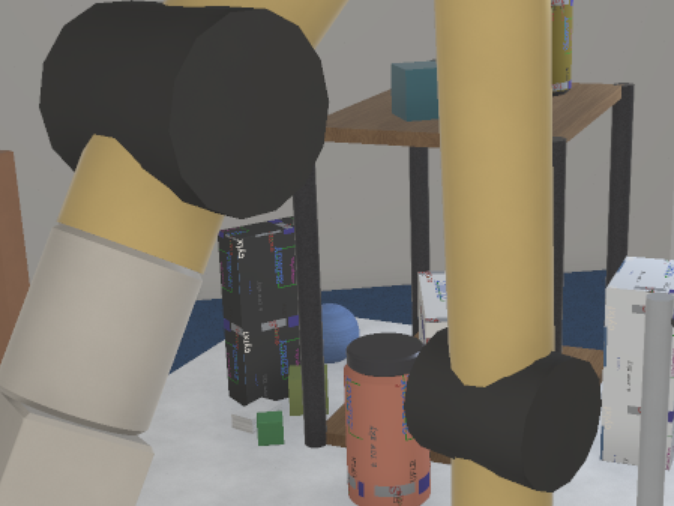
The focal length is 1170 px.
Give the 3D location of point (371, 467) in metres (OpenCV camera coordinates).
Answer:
(0.028, 0.177, 0.961)

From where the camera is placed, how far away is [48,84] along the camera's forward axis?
0.535 m

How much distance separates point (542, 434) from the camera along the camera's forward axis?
73.1cm

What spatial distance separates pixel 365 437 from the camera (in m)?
0.955

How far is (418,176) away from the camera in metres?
1.297

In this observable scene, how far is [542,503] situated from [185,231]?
14.89 inches

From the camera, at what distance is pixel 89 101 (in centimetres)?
51.3

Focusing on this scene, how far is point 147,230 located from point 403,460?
20.00 inches

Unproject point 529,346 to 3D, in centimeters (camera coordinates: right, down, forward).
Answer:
(12.1, 5.9, 73.2)

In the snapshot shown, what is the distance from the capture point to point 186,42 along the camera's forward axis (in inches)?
18.83

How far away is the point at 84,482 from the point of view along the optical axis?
19.38 inches

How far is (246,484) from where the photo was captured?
103.9 cm

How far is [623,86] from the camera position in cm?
117.6

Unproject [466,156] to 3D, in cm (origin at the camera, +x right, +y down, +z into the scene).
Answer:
(7.7, -5.7, 69.8)
